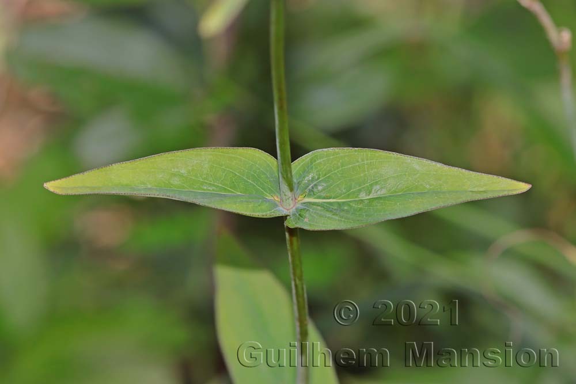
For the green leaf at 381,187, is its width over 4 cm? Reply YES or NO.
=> NO.
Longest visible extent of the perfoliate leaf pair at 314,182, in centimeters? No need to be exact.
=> 12 cm.
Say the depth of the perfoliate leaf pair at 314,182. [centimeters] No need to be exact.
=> 22 cm.
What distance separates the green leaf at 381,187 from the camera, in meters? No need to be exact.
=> 0.21 m.
